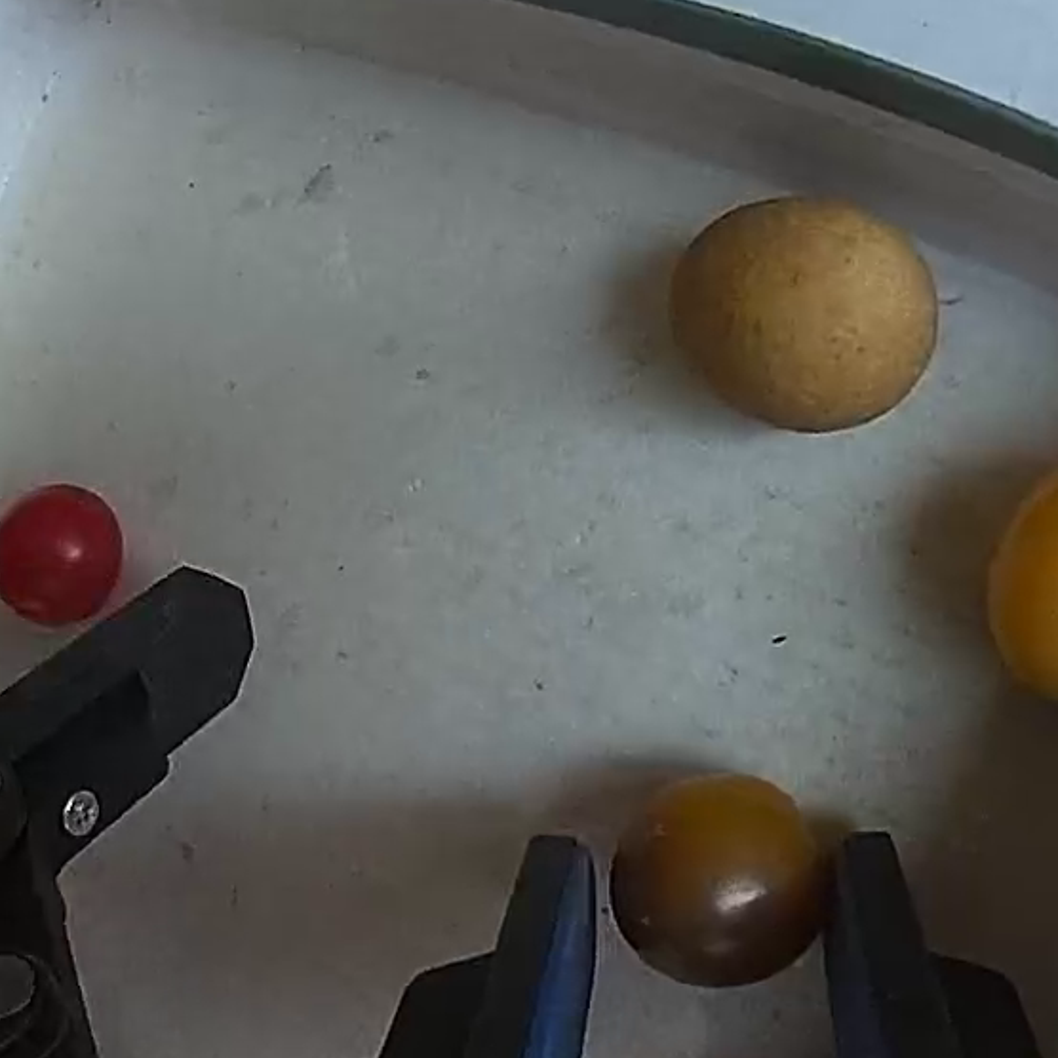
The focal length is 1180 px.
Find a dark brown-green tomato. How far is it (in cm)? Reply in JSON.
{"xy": [714, 874], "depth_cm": 11.0}
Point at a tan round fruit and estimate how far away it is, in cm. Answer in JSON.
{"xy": [800, 307], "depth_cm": 11.0}
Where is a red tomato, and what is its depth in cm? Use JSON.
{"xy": [59, 547], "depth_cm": 14.4}
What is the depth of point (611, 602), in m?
0.137
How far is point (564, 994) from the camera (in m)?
0.091
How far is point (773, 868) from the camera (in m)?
0.112
